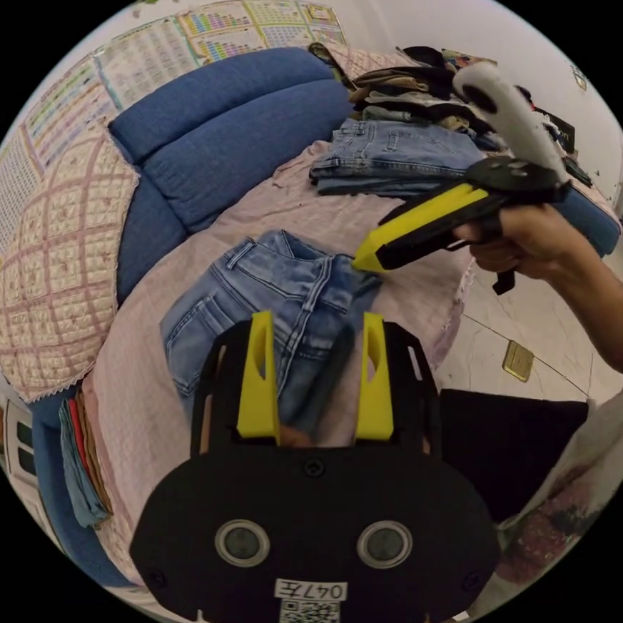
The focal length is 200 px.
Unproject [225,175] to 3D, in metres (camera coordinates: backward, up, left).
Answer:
(-0.626, 0.515, 0.328)

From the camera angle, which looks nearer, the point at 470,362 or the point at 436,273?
the point at 436,273

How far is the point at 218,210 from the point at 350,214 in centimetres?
52.6

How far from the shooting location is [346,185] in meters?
0.48

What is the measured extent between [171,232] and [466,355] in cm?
128.8

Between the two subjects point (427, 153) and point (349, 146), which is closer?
point (427, 153)

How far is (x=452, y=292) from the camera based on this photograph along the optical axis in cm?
29.0

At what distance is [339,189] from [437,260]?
348 mm

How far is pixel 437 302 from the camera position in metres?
0.29

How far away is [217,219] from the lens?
674 mm

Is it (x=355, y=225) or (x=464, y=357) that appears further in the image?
(x=464, y=357)

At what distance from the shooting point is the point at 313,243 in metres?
0.42

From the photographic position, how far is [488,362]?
64.5cm

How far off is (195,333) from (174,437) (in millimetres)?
200

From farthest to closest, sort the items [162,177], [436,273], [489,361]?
[489,361] → [162,177] → [436,273]

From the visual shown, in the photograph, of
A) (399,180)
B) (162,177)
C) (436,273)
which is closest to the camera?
(436,273)

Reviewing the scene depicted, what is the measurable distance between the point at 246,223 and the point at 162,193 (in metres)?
0.40

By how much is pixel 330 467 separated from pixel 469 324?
3.307 ft

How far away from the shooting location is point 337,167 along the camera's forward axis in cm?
46.0

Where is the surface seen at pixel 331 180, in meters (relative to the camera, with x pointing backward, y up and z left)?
(-0.504, 0.372, -0.054)

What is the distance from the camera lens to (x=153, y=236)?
22.49 inches

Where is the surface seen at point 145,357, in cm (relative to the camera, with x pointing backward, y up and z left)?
(-39.9, -11.2, 41.9)

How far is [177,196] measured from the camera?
578 mm
